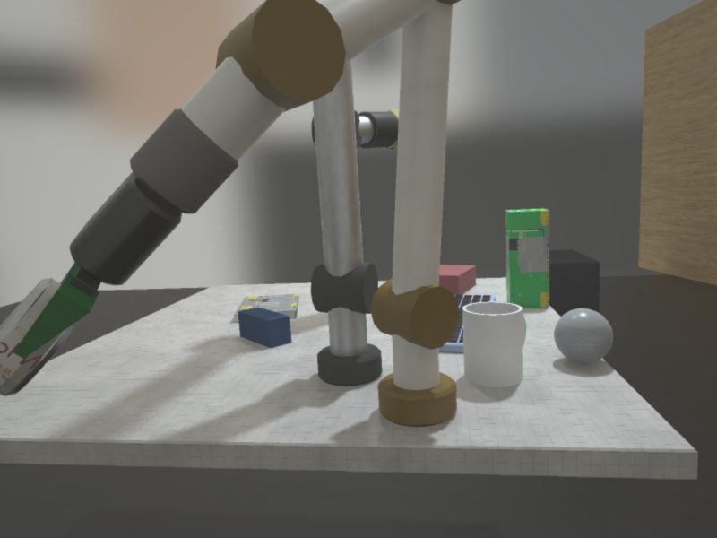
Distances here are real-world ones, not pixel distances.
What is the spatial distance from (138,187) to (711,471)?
82.43 inches

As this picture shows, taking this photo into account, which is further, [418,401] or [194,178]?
[418,401]

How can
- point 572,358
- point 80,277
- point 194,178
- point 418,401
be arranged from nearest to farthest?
point 80,277 < point 194,178 < point 418,401 < point 572,358

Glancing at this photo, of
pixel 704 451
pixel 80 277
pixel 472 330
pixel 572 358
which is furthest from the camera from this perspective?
pixel 704 451

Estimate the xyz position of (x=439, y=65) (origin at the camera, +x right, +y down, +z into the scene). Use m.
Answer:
(0.081, -0.204, 0.523)

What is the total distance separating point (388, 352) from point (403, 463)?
0.968 ft

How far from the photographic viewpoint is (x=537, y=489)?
171.6 cm

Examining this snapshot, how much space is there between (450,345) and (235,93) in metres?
0.543

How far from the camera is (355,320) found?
676mm

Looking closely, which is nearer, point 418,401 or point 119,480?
point 418,401

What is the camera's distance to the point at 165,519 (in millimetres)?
1656

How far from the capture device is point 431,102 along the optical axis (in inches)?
20.62

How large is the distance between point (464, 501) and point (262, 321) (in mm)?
1152

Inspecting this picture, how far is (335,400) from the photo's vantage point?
0.628 m

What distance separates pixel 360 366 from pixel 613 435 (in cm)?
29.5

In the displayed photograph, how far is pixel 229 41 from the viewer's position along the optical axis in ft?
1.155

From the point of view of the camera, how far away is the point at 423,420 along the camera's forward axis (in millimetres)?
542

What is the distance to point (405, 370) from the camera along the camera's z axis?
0.556m

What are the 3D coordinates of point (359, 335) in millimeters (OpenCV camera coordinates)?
(2, 87, 682)

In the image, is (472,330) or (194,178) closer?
(194,178)

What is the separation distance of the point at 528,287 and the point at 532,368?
1.168 feet

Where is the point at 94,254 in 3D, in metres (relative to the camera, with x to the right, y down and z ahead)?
(-0.167, -0.009, 0.329)

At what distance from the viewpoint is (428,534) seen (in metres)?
1.518
